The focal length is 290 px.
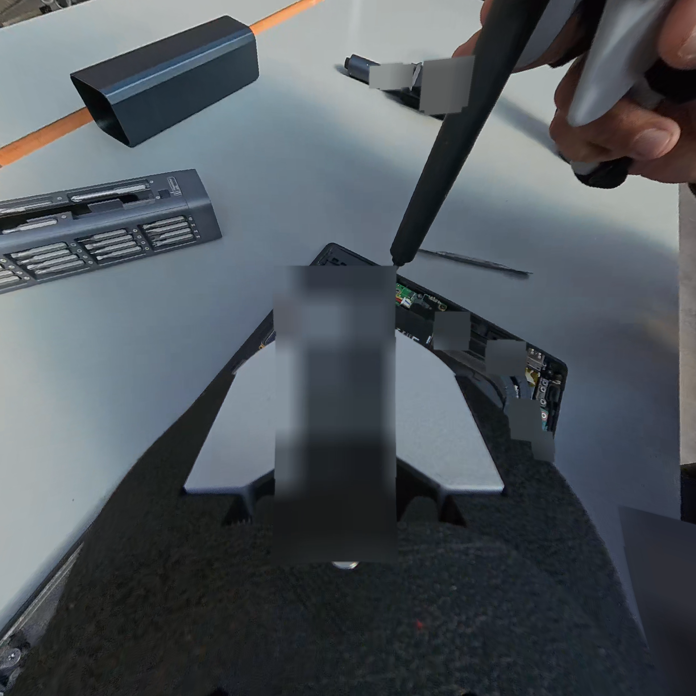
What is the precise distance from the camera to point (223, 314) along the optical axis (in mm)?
215

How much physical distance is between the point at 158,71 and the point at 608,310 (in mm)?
457

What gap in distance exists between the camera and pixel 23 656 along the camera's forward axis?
0.126m

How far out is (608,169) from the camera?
167mm

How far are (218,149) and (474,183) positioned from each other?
10.64 inches

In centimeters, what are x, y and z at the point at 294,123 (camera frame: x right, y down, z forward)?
(-5.9, -24.6, 32.0)

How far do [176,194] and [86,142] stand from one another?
15.4cm

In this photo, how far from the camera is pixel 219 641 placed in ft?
0.130

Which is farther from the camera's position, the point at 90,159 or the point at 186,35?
the point at 186,35

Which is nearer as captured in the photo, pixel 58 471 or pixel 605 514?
pixel 58 471

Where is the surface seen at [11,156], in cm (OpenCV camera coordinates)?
(-28.5, -16.2, 24.7)

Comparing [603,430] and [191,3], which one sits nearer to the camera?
[603,430]

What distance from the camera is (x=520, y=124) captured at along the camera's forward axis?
0.389 meters

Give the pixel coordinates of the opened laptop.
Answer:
(534,376)

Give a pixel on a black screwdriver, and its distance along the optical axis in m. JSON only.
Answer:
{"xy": [444, 150], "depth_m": 0.128}

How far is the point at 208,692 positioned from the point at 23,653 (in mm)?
178

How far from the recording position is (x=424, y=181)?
14.2 centimetres

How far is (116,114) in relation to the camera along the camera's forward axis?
0.796ft

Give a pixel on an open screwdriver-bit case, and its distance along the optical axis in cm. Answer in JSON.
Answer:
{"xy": [105, 226], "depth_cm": 18.9}

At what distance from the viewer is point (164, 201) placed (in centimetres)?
20.0
